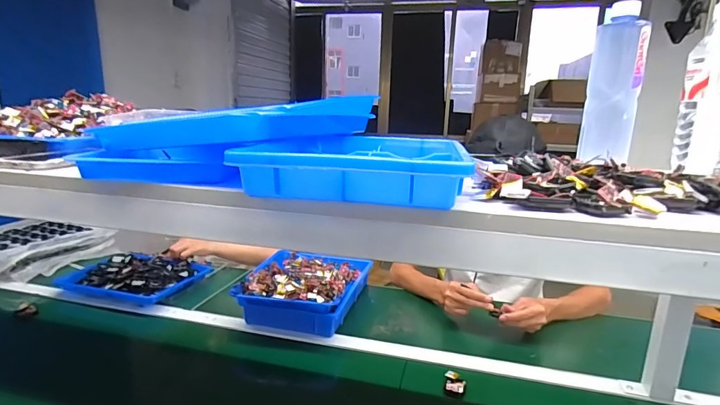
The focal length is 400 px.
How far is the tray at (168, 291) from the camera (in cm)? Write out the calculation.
Endpoints: (53, 283), (212, 267)
Physical size ≈ 45.6 cm
Size in the image = sqrt((212 - 53)^2 + (283 - 267)^2) = 160 px
Distance from the camera = focal length * physical size / size in the image = 400 * 45.6 / 160 = 114.0 cm
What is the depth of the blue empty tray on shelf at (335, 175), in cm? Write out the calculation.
Endpoints: (223, 160), (475, 172)
Physical size ≈ 29.6 cm
Size in the image = sqrt((475 - 223)^2 + (172 - 160)^2) = 252 px
Distance from the camera = focal length * physical size / size in the image = 400 * 29.6 / 252 = 47.0 cm
